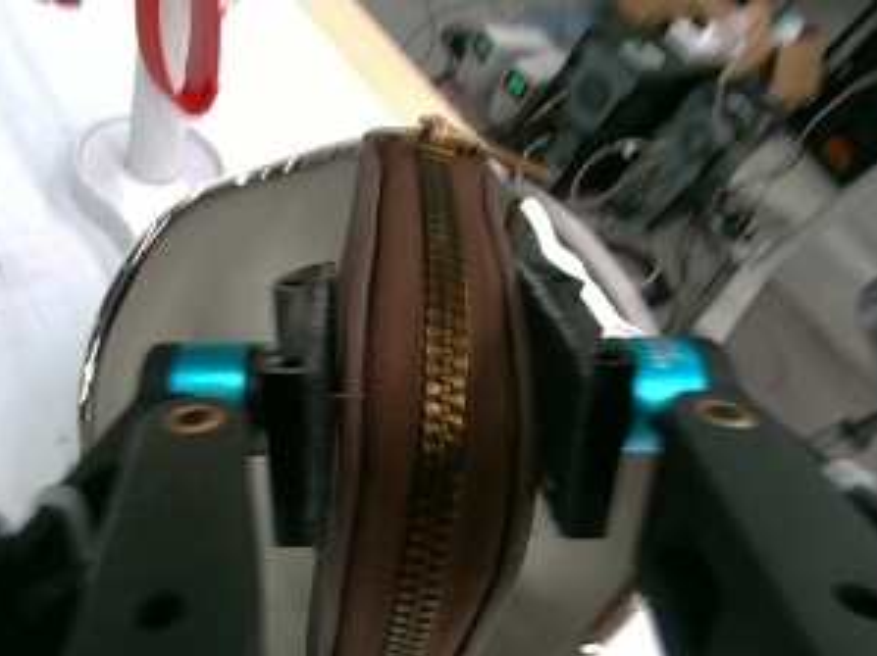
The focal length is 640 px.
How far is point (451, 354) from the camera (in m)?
0.09
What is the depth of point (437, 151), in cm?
11.9
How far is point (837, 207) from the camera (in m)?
1.35
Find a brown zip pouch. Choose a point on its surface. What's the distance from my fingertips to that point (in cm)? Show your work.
Where the fingertips would meet: at (420, 389), depth: about 11.2 cm
Brown zip pouch: at (434, 486), depth: about 8.8 cm
Ahead = object depth - fingertip depth = 8.8 - 11.2 = -2.4 cm
Right of the fingertips: about 0.0 cm
Down from the fingertips: about 1.2 cm
Straight-line distance = sqrt(ahead^2 + right^2 + down^2) = sqrt((-2.4)^2 + 0.0^2 + 1.2^2) = 2.7 cm
